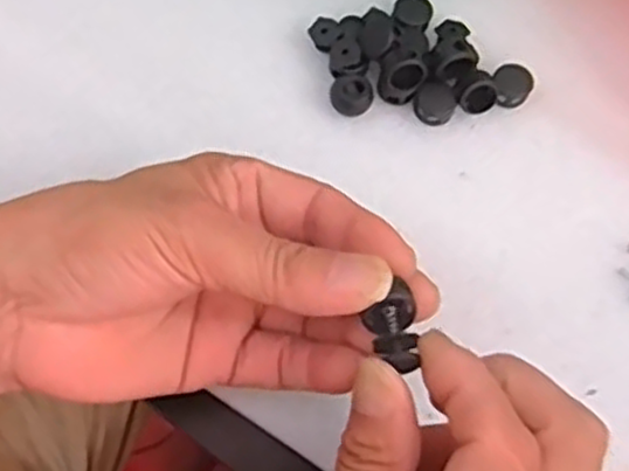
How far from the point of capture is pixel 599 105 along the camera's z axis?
1.199ft

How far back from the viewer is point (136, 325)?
0.269 m

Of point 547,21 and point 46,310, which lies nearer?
point 46,310

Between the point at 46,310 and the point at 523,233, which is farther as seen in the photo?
the point at 523,233

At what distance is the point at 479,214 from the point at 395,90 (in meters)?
0.062

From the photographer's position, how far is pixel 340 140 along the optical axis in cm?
34.6

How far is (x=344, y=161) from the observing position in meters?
0.342

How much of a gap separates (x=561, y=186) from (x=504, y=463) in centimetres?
16.6

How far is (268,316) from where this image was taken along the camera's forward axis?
292 millimetres

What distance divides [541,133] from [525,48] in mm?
40

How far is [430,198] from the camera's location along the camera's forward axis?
0.342 meters

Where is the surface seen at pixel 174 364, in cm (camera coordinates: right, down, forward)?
(-4.7, 4.3, 27.7)

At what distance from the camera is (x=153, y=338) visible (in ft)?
0.894

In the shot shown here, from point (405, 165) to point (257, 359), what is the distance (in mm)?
111

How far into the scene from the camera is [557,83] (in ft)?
1.203

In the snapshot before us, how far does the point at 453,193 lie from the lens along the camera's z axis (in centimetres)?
34.5

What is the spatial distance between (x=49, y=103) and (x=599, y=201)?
23.2cm

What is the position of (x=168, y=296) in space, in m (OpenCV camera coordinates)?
(-0.044, 0.018, 0.249)

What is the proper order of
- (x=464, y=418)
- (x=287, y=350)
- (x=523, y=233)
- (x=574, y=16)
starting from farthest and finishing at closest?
1. (x=574, y=16)
2. (x=523, y=233)
3. (x=287, y=350)
4. (x=464, y=418)

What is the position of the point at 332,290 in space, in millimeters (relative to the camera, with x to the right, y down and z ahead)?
(5, 16, 243)

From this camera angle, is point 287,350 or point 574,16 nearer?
point 287,350

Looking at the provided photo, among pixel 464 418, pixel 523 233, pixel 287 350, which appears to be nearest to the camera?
pixel 464 418

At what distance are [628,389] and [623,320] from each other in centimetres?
2.7
